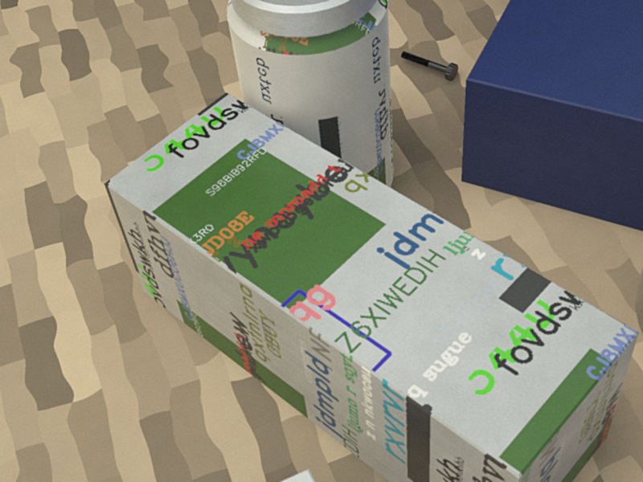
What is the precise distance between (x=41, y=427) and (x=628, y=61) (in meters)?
0.299

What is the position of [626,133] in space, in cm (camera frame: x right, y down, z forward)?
(12.9, -4.6, 40.7)

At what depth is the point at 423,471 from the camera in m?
0.344

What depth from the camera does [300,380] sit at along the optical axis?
37.3 centimetres

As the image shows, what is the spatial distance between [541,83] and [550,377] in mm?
155

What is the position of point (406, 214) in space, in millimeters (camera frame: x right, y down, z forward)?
(32, -10, 365)

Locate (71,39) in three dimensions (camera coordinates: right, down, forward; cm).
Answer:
(-15.0, -12.1, 57.4)

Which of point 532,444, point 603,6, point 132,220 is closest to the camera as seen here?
point 532,444

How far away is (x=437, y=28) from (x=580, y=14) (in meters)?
0.122

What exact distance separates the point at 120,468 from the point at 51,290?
0.104 meters

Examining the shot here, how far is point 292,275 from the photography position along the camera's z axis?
1.148 feet

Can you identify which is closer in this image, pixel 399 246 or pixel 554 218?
pixel 399 246

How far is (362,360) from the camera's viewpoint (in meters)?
0.324

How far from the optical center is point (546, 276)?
0.433 meters

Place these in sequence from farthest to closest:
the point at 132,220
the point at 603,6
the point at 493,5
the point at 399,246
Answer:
the point at 493,5, the point at 603,6, the point at 132,220, the point at 399,246

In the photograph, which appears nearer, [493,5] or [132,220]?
[132,220]

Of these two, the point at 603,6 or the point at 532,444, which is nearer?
the point at 532,444

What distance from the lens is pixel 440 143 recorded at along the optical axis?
0.493 metres

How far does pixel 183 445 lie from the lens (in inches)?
15.47

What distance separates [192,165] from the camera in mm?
391

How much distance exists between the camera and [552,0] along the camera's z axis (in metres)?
0.454

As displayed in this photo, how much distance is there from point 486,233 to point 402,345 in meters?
0.141

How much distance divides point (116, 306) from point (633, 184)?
0.240 metres
